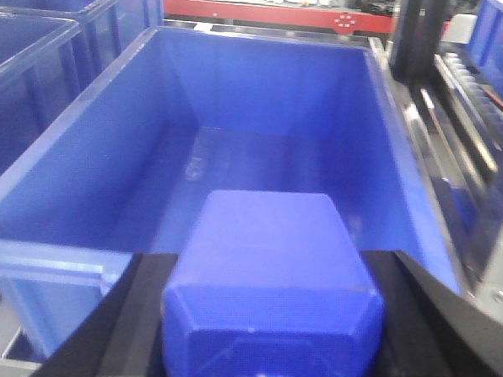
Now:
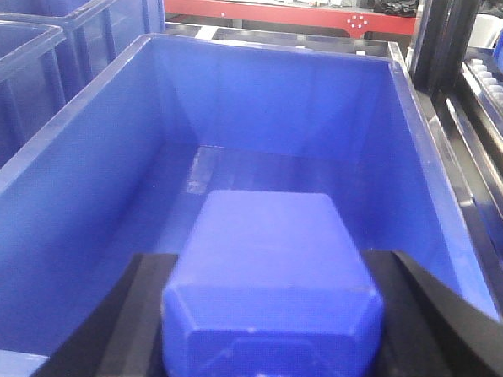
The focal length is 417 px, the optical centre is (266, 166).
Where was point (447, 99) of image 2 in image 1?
[422, 88]
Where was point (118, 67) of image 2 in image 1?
[129, 55]
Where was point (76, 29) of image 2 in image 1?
[88, 24]
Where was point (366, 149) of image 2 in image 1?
[347, 129]
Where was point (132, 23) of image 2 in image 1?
[133, 20]
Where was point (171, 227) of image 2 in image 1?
[177, 194]
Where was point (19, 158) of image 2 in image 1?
[57, 124]
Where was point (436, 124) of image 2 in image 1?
[413, 110]
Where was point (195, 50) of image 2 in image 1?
[196, 40]
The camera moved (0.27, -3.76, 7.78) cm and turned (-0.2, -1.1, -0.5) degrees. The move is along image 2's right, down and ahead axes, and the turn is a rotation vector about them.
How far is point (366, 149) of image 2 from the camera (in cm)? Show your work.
Match in image 1: (347, 129)
Lens distortion: small
Without the rotation = (347, 129) rotated by (0.2, 1.1, 0.5) degrees = (356, 128)
Shift in y = 128 - 149 = -21 px
Pixels from centre = 128 - 166 = -38 px
Depth = (focal length × move down - pixels from centre × move ahead) / shift = (417 × (-3.76) - (-38) × 7.78) / (-21) = (-1567.92 - (-295.64)) / (-21) = -1272.28 / (-21) = 60.6 cm
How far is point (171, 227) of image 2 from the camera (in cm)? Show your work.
Match in image 1: (177, 194)
Lens distortion: small
Without the rotation = (177, 194) rotated by (0.2, 1.1, 0.5) degrees = (185, 192)
Shift in y = 192 - 227 = -35 px
Pixels from centre = 192 - 166 = 26 px
Depth = (focal length × move down - pixels from centre × move ahead) / shift = (417 × (-3.76) - 26 × 7.78) / (-35) = (-1567.92 - 202.28) / (-35) = -1770.2 / (-35) = 50.6 cm
